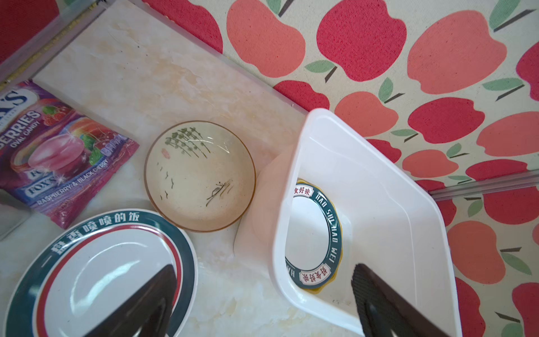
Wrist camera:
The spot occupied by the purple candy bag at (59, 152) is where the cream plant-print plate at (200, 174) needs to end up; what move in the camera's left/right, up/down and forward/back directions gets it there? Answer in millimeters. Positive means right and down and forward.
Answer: -136, -30, -100
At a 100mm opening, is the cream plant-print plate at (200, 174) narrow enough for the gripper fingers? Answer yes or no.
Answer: no
